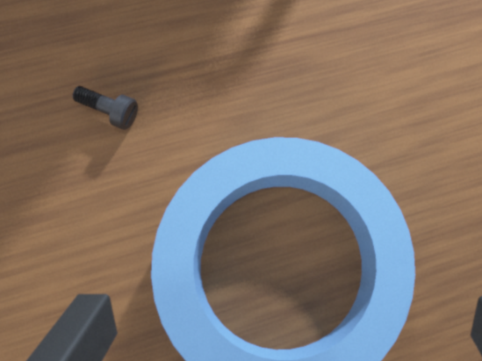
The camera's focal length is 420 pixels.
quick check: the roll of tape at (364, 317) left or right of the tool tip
Right

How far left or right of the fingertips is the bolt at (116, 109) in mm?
Left by 79 mm

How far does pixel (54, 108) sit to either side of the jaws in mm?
Left by 114 mm

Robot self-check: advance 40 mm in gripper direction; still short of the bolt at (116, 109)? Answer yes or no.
Yes

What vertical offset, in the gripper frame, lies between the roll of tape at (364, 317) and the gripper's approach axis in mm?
Down by 36 mm

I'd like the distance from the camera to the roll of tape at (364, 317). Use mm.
175 mm

